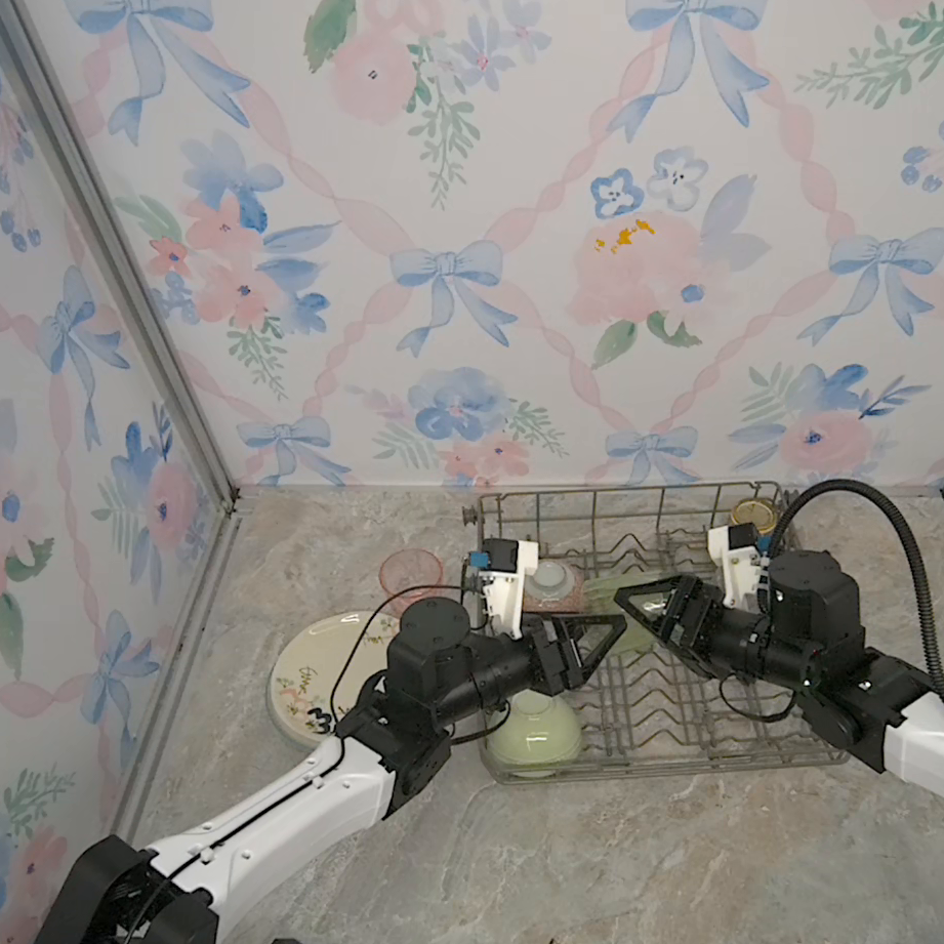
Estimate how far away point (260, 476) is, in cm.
124.8
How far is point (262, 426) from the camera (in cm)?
117.7
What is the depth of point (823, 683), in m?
0.624
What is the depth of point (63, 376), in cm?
86.3
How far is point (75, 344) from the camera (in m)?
0.889
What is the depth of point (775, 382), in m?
1.118
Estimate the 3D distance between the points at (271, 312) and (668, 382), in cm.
55.8
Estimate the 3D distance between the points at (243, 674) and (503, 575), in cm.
50.5
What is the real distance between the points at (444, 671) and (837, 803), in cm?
55.6
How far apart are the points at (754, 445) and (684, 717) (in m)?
0.474
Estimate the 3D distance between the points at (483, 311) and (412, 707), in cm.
60.5
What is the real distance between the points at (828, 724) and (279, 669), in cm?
67.2
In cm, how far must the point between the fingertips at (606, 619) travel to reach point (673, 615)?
8.5
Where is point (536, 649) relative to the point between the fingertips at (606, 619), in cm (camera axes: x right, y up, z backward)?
-6.8, -2.1, 8.5
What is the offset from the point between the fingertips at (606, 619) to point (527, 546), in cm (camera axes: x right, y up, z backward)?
-7.6, 7.0, 5.2
